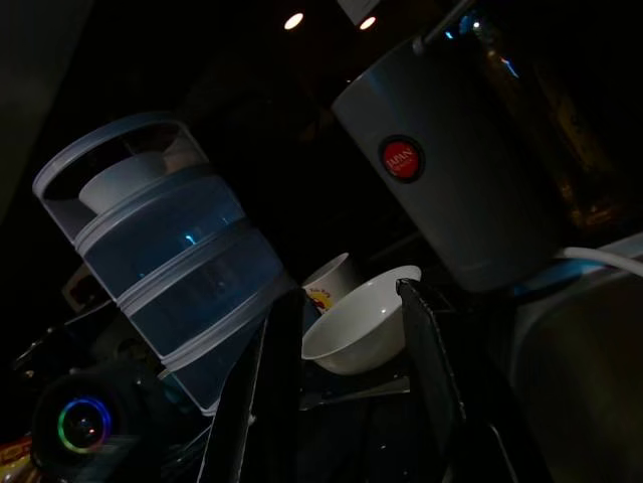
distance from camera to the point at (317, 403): 413 millimetres.
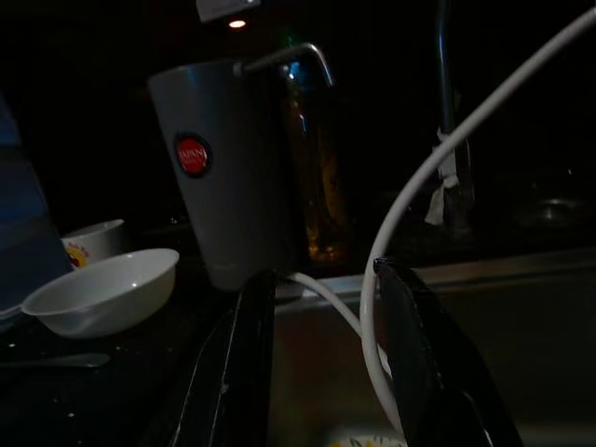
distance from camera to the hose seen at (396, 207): 314 millimetres.
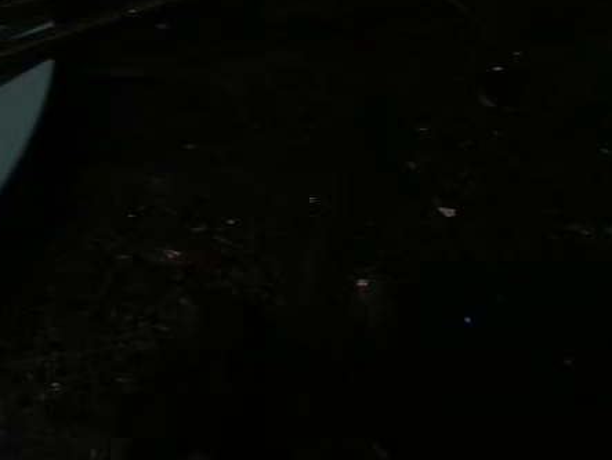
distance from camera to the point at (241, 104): 158 millimetres.
